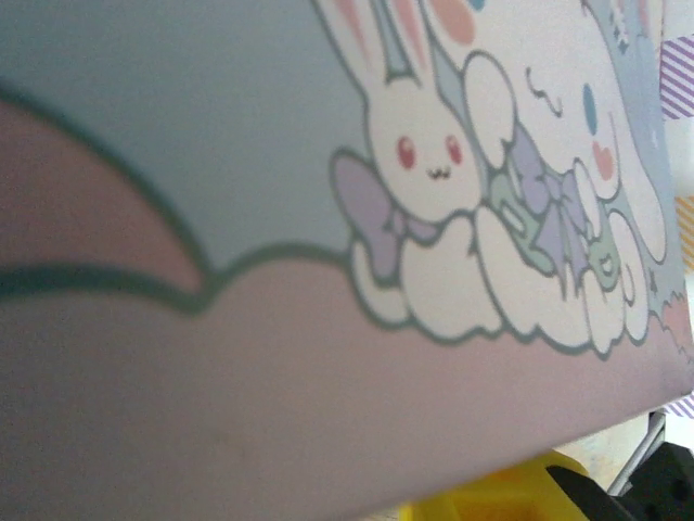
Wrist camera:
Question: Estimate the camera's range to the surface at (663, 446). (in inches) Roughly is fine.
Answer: approx. 6 in

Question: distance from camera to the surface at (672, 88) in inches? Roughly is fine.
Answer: approx. 19 in

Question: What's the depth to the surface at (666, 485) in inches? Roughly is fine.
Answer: approx. 5 in

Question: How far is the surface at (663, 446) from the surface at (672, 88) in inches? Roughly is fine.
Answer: approx. 19 in

